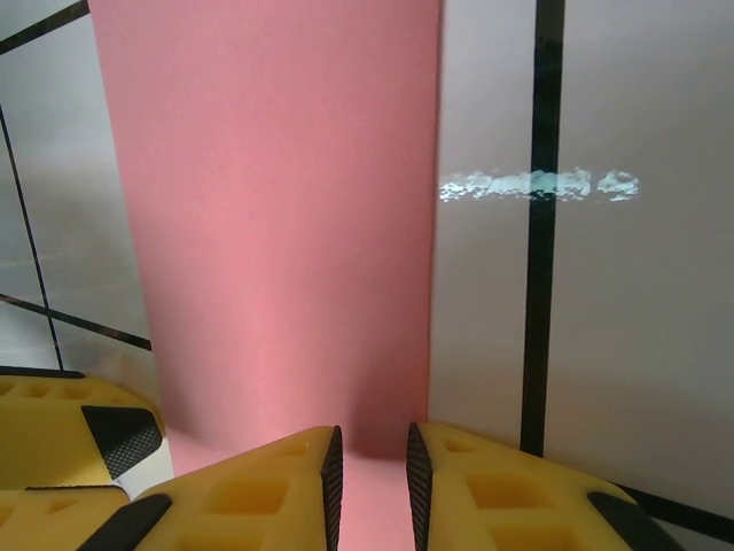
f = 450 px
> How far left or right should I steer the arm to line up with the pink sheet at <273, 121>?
22 millimeters left.
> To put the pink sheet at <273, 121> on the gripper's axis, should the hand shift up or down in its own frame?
Up.
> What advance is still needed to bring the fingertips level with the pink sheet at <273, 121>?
32 millimeters.
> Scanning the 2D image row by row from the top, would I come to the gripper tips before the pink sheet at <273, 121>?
No.
